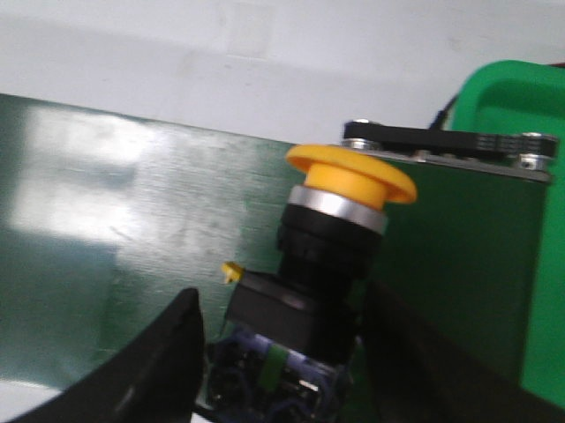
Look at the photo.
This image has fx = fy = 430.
which of the spot at (436, 178) and the spot at (342, 122) does the camera see from farther away
Tell me briefly.
Answer: The spot at (342, 122) is more distant.
The spot at (188, 315) is it farther from camera than the spot at (424, 371)?
Answer: yep
How far off is the spot at (342, 122) from the spot at (192, 18)? Tell me briefly.
Answer: About 5.3 inches apart.
How far away from the viewer does the spot at (371, 111) sit? Tell me briefly.
Answer: 12.4 inches, roughly.
If I'm looking through this camera, how far away is the spot at (26, 159)? Tell me briefly.
Answer: 9.0 inches from the camera.
From this vantage point, how far off is the spot at (192, 18)? Tell me briefly.
Answer: The spot at (192, 18) sits about 12.7 inches away.
How far is the spot at (436, 178) from the spot at (188, 315)? Tell me briefly.
Answer: 6.9 inches
